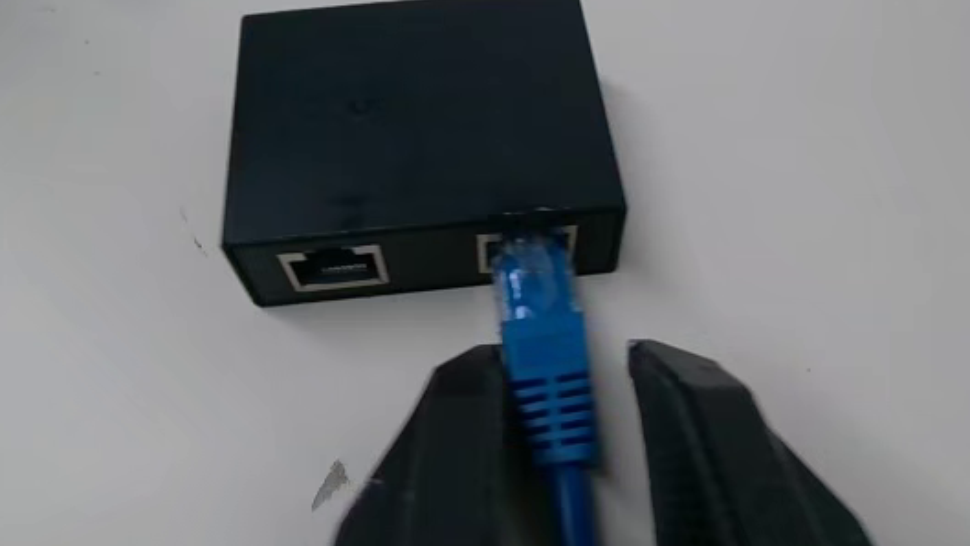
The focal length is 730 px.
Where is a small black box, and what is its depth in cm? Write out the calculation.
Position in the image: (415, 129)
Endpoints: (230, 163), (606, 125)
Size in the image = √((606 - 230)² + (163 - 125)²) = 378 px
Physical size ≈ 5.5 cm
Distance from the camera = focal length · physical size / size in the image = 730 · 5.5 / 378 = 10.6 cm
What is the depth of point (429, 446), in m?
0.071
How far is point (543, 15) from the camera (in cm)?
11.3
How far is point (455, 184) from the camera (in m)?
0.101
